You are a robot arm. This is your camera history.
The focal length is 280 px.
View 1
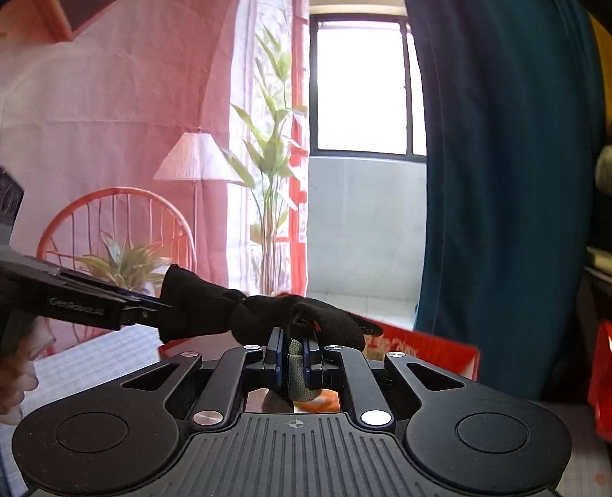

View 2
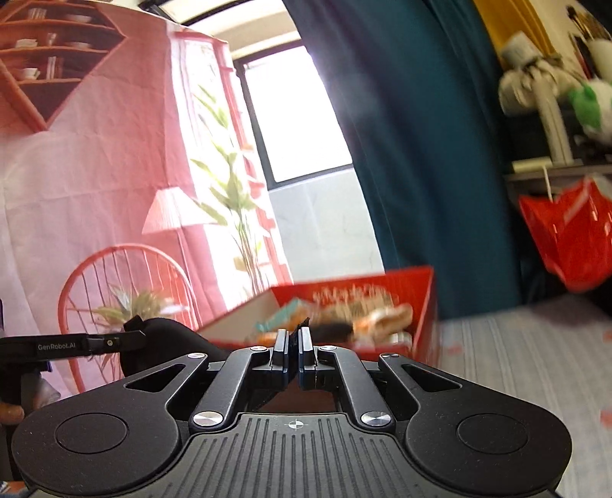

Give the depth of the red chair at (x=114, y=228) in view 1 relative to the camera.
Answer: 51.5 cm
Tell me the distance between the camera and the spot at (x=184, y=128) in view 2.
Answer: 82.6 cm
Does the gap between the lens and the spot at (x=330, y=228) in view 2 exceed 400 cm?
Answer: No
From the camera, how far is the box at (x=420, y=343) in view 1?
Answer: 32.8 cm
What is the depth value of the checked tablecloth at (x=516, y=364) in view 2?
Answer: 27.9 cm
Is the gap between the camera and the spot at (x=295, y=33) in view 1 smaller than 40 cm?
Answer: No
